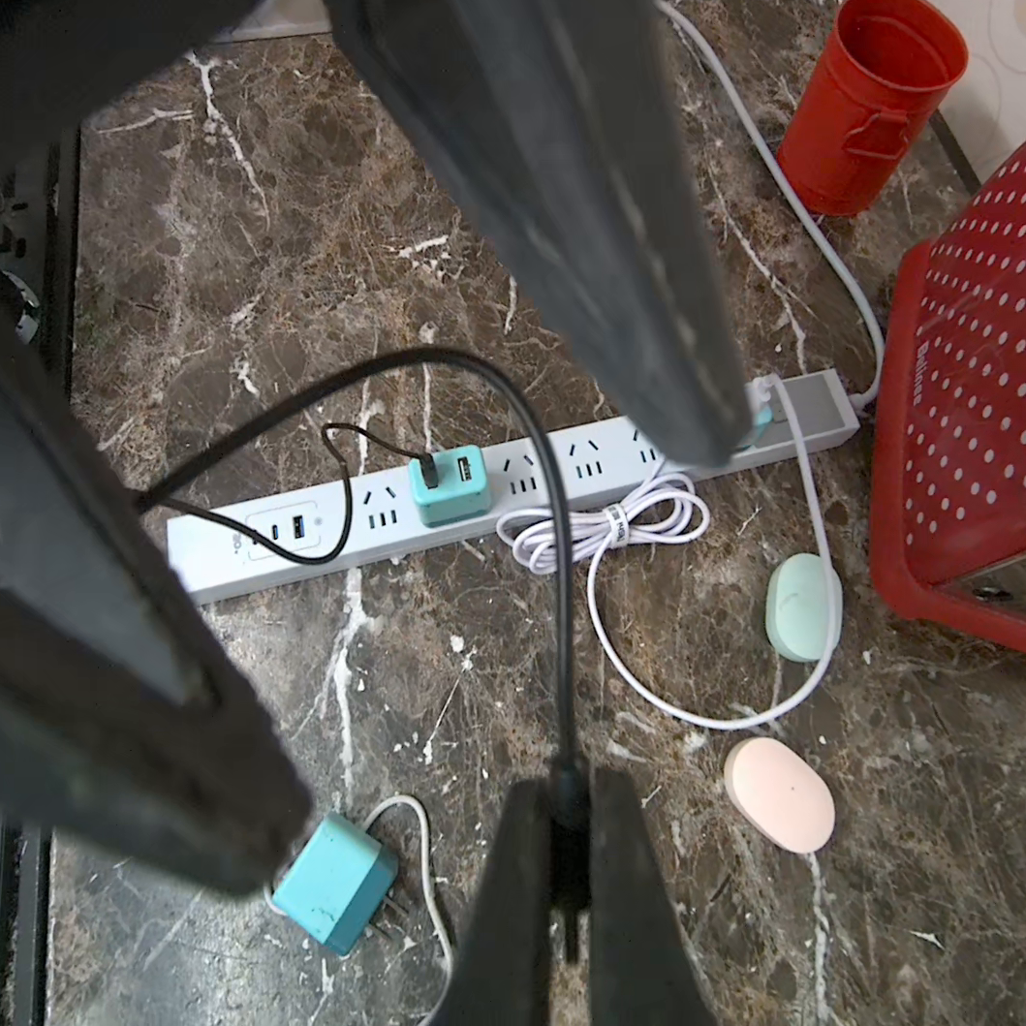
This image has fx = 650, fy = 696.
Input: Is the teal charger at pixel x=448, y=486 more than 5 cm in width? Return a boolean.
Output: False
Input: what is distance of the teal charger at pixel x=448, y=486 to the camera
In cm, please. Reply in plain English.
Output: Somewhere near 34.3 cm.
